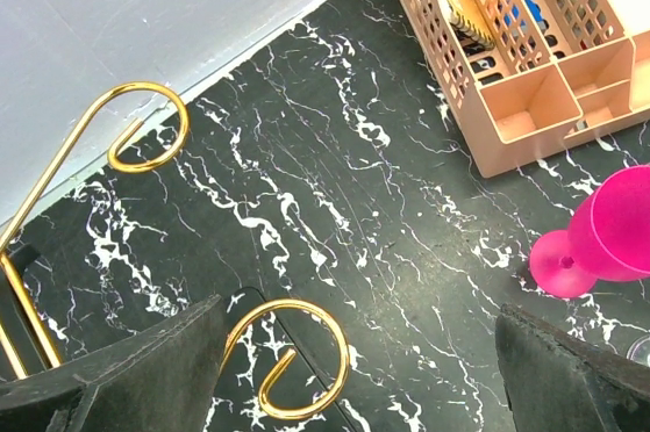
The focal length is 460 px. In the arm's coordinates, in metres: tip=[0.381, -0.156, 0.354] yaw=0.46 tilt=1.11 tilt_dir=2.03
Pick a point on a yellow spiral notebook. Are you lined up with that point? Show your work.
Yellow spiral notebook: at (458, 6)
Spot straight below the gripper: (366, 351)
Gap right in the picture ≈ 0.097 m
Gap up in the picture ≈ 0.351 m
Picture right, in the arm's axes = (cos(yaw), sin(yaw)) = (cos(0.46), sin(0.46)) = (0.896, 0.444)
Picture up, in the arm's axes = (-sin(yaw), cos(yaw)) = (-0.444, 0.896)
Move = gap right × picture right + gap up × picture up = 0.097 × (0.896, 0.444) + 0.351 × (-0.444, 0.896) = (-0.069, 0.358) m
New position = tip + move = (0.381, -0.156) + (-0.069, 0.358) = (0.312, 0.202) m
Distance to move = √((-0.069)² + 0.358²) = 0.365 m
Lined up (within 0.02 m)? 0.365 ≥ 0.02, so no
